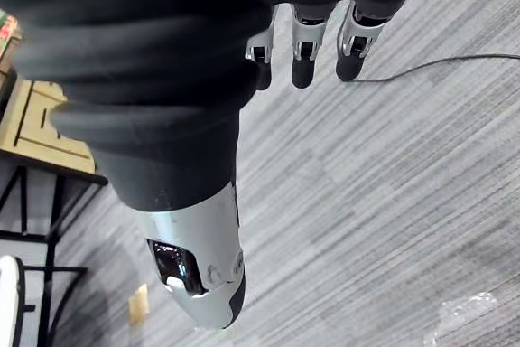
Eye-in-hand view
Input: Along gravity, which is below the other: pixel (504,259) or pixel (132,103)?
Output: pixel (504,259)
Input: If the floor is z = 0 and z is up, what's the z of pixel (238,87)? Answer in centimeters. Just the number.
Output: 62.5
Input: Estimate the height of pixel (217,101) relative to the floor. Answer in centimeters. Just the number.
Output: 62.9
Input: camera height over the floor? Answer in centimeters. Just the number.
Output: 66.5
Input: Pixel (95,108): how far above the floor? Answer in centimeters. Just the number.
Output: 64.6
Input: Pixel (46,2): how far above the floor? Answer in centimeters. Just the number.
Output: 66.1
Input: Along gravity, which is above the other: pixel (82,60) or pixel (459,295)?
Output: pixel (82,60)
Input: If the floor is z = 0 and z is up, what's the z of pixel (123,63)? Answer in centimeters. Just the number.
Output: 64.8
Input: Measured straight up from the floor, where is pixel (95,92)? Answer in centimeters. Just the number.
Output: 64.8
